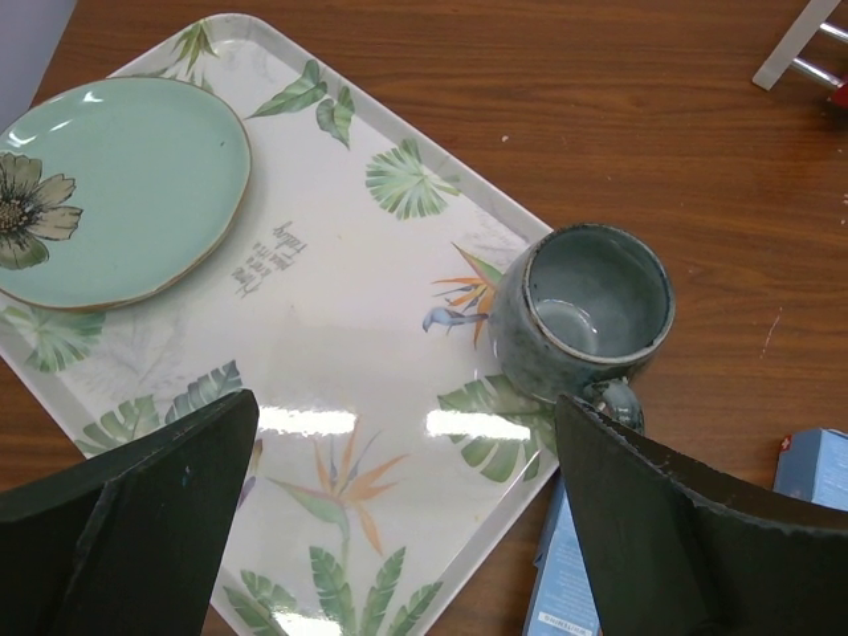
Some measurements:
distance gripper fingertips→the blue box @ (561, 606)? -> Something like 17.5 cm.
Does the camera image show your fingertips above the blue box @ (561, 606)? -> Yes.
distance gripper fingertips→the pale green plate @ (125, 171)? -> Something like 34.5 cm.
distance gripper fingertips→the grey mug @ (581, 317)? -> Something like 22.3 cm.
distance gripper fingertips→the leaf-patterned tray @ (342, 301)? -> Something like 21.2 cm.
